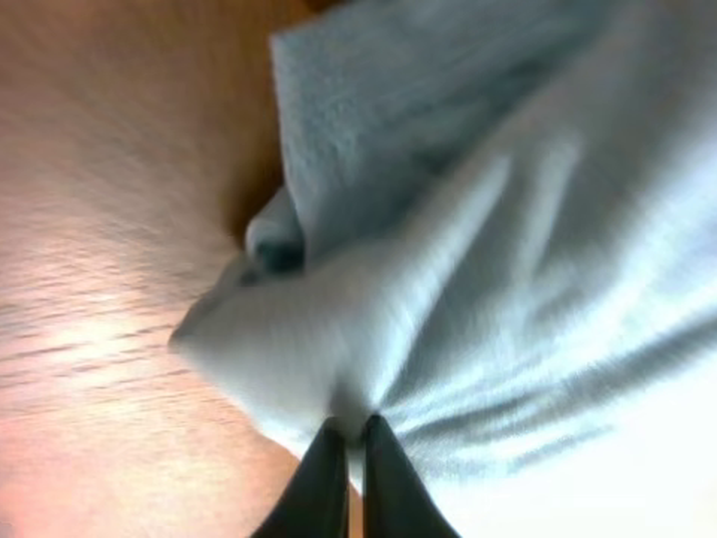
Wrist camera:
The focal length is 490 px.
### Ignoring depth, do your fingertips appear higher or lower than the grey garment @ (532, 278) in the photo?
The fingertips are lower in the photo.

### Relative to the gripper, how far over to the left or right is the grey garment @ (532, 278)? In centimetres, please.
Roughly 4.7 cm right.

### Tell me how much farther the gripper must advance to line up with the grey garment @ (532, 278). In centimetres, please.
4.4 cm ahead.

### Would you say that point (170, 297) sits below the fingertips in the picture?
No.

